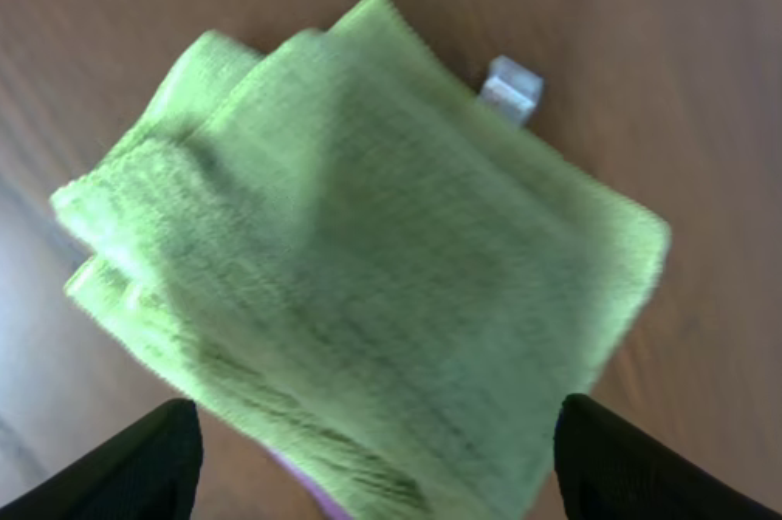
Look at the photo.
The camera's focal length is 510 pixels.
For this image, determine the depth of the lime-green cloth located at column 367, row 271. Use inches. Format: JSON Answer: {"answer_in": 6.5}
